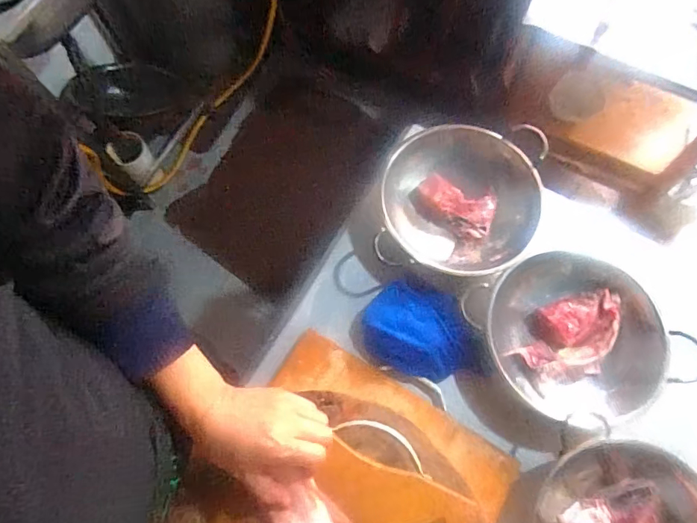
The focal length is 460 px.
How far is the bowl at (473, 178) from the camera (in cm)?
70.2
